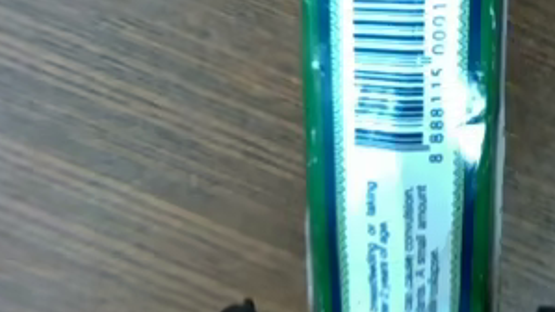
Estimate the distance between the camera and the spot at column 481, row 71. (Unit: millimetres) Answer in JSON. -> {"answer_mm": 72}
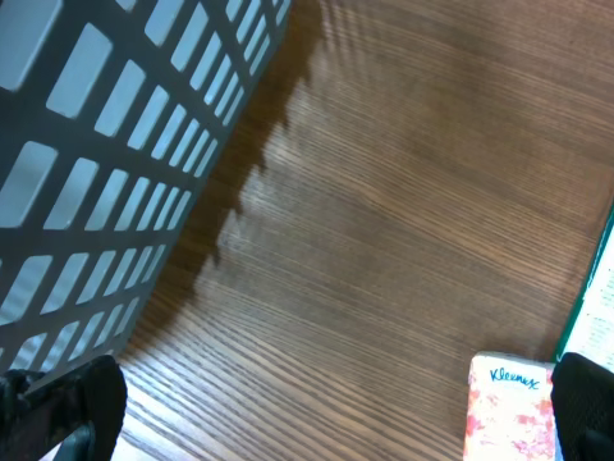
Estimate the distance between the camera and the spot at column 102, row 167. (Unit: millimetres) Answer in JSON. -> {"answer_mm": 176}
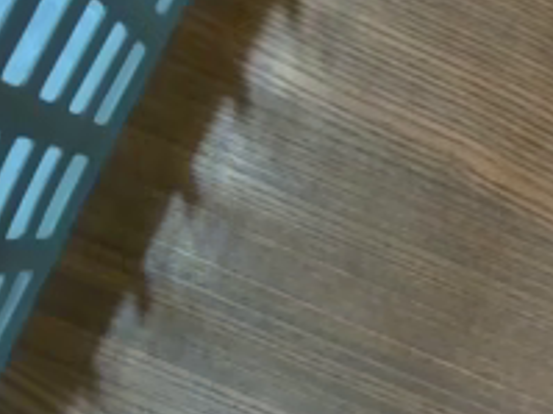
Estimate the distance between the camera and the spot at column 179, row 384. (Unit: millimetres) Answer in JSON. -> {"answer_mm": 311}
